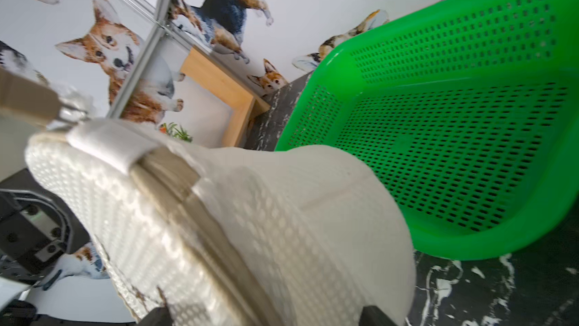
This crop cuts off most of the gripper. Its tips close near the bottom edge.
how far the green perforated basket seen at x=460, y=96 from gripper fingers My estimate: 38.5 centimetres.
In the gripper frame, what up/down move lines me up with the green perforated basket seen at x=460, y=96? Move 5.1 centimetres up.
